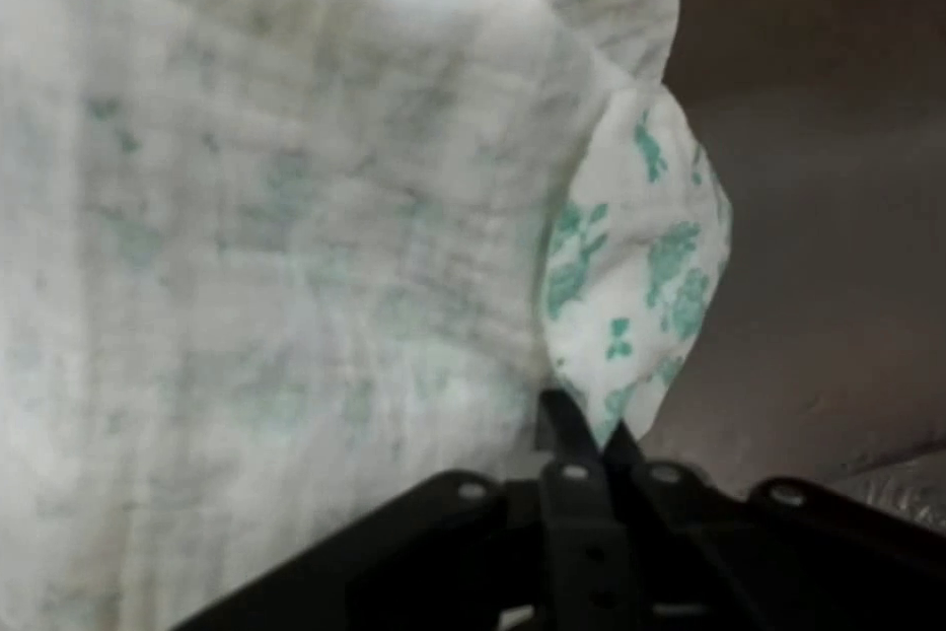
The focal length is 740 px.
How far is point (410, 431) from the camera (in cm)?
17.1
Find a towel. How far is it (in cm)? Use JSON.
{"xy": [367, 204], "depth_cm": 16.1}
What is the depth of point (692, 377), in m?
0.40
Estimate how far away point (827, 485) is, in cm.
42.4
